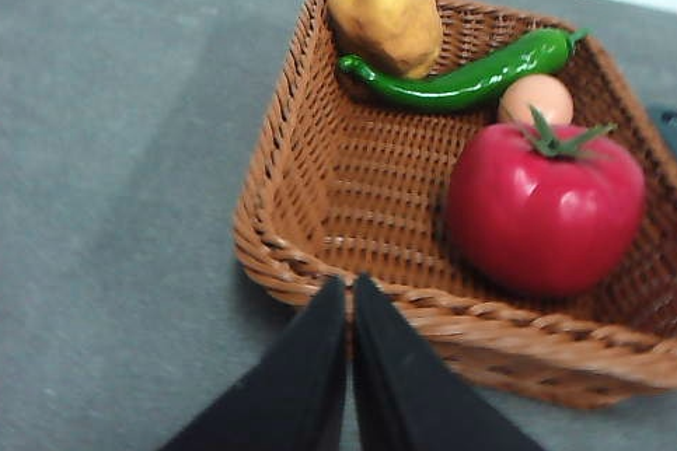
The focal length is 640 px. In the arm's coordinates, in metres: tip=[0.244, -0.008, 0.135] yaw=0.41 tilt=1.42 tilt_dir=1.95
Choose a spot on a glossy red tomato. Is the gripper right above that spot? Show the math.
Glossy red tomato: pixel (547, 209)
Where the gripper would land: below the image
Error right in the image ≈ 0.087 m
Error up in the image ≈ 0.112 m
Image right, in the arm's axes = (cos(yaw), sin(yaw)) = (cos(0.41), sin(0.41)) = (0.917, 0.399)
Image up, in the arm's axes = (-sin(yaw), cos(yaw)) = (-0.399, 0.917)
Move = error right × image right + error up × image up = 0.087 × (0.917, 0.399) + 0.112 × (-0.399, 0.917) = (0.035, 0.137) m
Target = tip + move = (0.244, -0.008) + (0.035, 0.137) = (0.279, 0.129) m
Distance to move = √(0.035² + 0.137²) = 0.141 m
Lined up (within 0.02 m)? 0.141 ≥ 0.02, so no
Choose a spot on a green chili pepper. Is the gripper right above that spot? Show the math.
Green chili pepper: pixel (466, 77)
Where the gripper would land: below the image
Error right in the image ≈ 0.086 m
Error up in the image ≈ 0.275 m
Image right, in the arm's axes = (cos(yaw), sin(yaw)) = (cos(0.41), sin(0.41)) = (0.917, 0.399)
Image up, in the arm's axes = (-sin(yaw), cos(yaw)) = (-0.399, 0.917)
Move = error right × image right + error up × image up = 0.086 × (0.917, 0.399) + 0.275 × (-0.399, 0.917) = (-0.031, 0.286) m
Target = tip + move = (0.244, -0.008) + (-0.031, 0.286) = (0.213, 0.278) m
Distance to move = √((-0.031)² + 0.286²) = 0.288 m
Lined up (within 0.02 m)? 0.288 ≥ 0.02, so no
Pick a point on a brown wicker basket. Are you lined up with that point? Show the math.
Brown wicker basket: pixel (310, 172)
Where the gripper would land: below the image
Error right in the image ≈ -0.004 m
Error up in the image ≈ 0.159 m
Image right, in the arm's axes = (cos(yaw), sin(yaw)) = (cos(0.41), sin(0.41)) = (0.917, 0.399)
Image up, in the arm's axes = (-sin(yaw), cos(yaw)) = (-0.399, 0.917)
Move = error right × image right + error up × image up = -0.004 × (0.917, 0.399) + 0.159 × (-0.399, 0.917) = (-0.067, 0.144) m
Target = tip + move = (0.244, -0.008) + (-0.067, 0.144) = (0.177, 0.136) m
Distance to move = √((-0.067)² + 0.144²) = 0.159 m
Lined up (within 0.02 m)? 0.159 ≥ 0.02, so no
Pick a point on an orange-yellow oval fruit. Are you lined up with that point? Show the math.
Orange-yellow oval fruit: pixel (386, 11)
Where the gripper would land: below the image
Error right in the image ≈ 0.024 m
Error up in the image ≈ 0.254 m
Image right, in the arm's axes = (cos(yaw), sin(yaw)) = (cos(0.41), sin(0.41)) = (0.917, 0.399)
Image up, in the arm's axes = (-sin(yaw), cos(yaw)) = (-0.399, 0.917)
Move = error right × image right + error up × image up = 0.024 × (0.917, 0.399) + 0.254 × (-0.399, 0.917) = (-0.079, 0.242) m
Target = tip + move = (0.244, -0.008) + (-0.079, 0.242) = (0.165, 0.234) m
Distance to move = √((-0.079)² + 0.242²) = 0.255 m
Lined up (within 0.02 m)? 0.255 ≥ 0.02, so no
